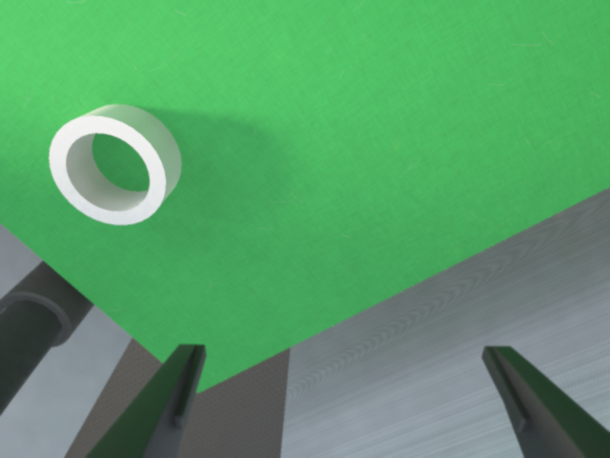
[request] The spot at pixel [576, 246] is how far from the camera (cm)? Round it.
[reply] The depth is 65 cm.
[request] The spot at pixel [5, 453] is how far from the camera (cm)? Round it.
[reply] The depth is 63 cm.
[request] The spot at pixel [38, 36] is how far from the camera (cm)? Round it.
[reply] The depth is 36 cm.
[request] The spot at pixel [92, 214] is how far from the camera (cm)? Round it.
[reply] The depth is 39 cm.
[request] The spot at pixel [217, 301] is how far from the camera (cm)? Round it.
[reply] The depth is 50 cm.
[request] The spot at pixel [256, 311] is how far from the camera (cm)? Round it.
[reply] The depth is 50 cm.
